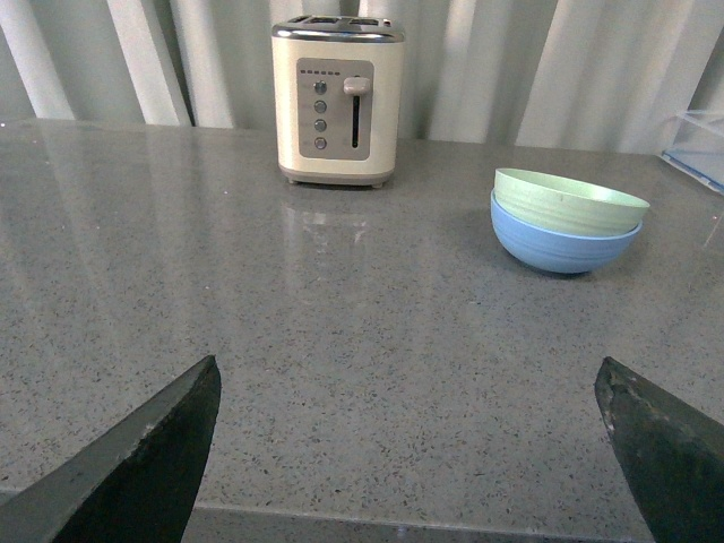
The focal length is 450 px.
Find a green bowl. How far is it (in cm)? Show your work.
Location: (559, 204)
Edges: (494, 191), (639, 220)
Size in pixels = √((639 - 494)² + (220 - 191)²) = 148 px
Real size ≈ 11.9 cm
Depth = focal length · real size / size in pixels = 450 · 11.9 / 148 = 36.2 cm
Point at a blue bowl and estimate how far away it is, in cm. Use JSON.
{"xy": [544, 249], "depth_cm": 38.1}
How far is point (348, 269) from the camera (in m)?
0.414
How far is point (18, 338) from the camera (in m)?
0.318
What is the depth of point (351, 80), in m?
0.476
